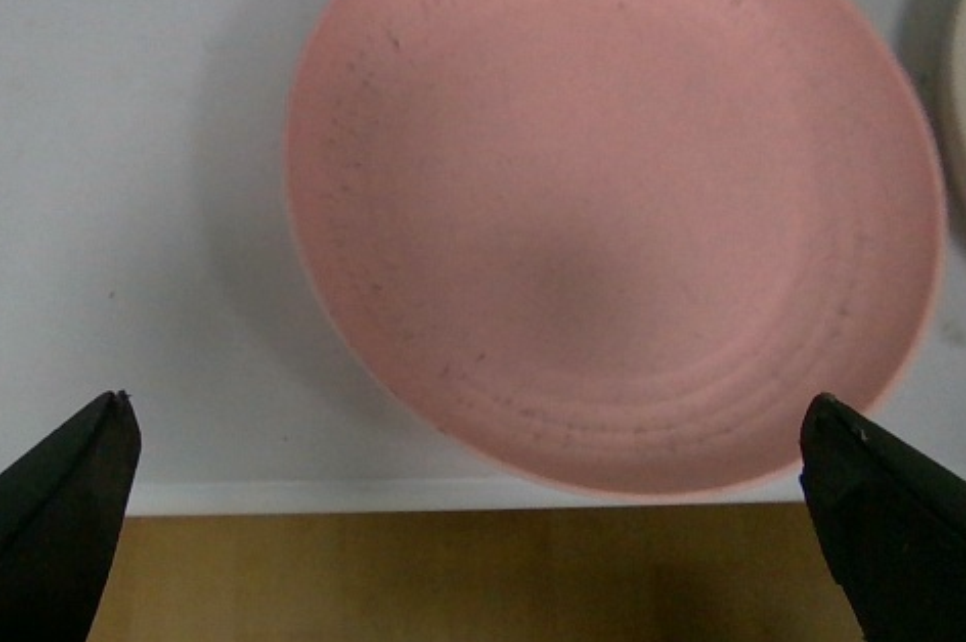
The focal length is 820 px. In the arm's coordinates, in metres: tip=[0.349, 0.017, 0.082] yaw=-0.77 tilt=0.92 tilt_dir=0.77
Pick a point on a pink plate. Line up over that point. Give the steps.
Pink plate: pixel (617, 185)
Going straight down, the gripper lands at: (369, 501)
Error right in the picture ≈ 0.088 m
Error up in the picture ≈ 0.112 m
Picture right, in the arm's axes = (cos(yaw), sin(yaw)) = (cos(-0.77), sin(-0.77)) = (0.718, -0.696)
Picture up, in the arm's axes = (-sin(yaw), cos(yaw)) = (0.696, 0.718)
Move = error right * picture right + error up * picture up = 0.088 * (0.718, -0.696) + 0.112 * (0.696, 0.718) = (0.141, 0.019) m
Goal = tip + move = (0.349, 0.017) + (0.141, 0.019) = (0.490, 0.036) m
Length of the move = sqrt(0.141^2 + 0.019^2) = 0.142 m
Lined up before the move (within 0.02 m)? 0.142 >= 0.02, so no
